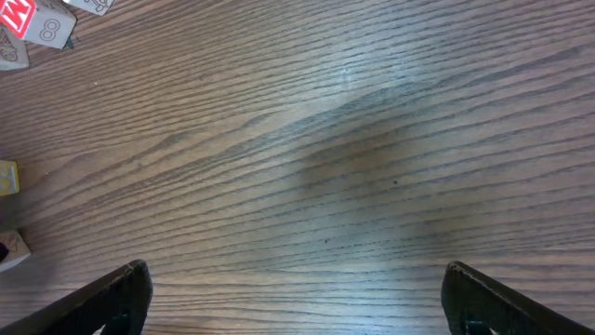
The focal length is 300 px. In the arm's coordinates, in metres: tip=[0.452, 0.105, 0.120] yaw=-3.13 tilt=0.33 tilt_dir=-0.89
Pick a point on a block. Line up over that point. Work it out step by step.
Block: at (19, 60)
Where the gripper would land: (332, 186)
Error right in the image ≈ -0.266 m
Error up in the image ≈ 0.095 m
Image right, in the arm's axes = (cos(yaw), sin(yaw)) = (cos(-3.13), sin(-3.13)) = (-1.000, -0.012)
Image up, in the arm's axes = (-sin(yaw), cos(yaw)) = (0.012, -1.000)
Move = error right × image right + error up × image up = -0.266 × (-1.000, -0.012) + 0.095 × (0.012, -1.000) = (0.267, -0.092) m
Target = tip + move = (0.452, 0.105) + (0.267, -0.092) = (0.719, 0.013) m
Distance to move = √(0.267² + (-0.092)²) = 0.282 m
Already lined up (within 0.02 m)? 0.282 ≥ 0.02, so no
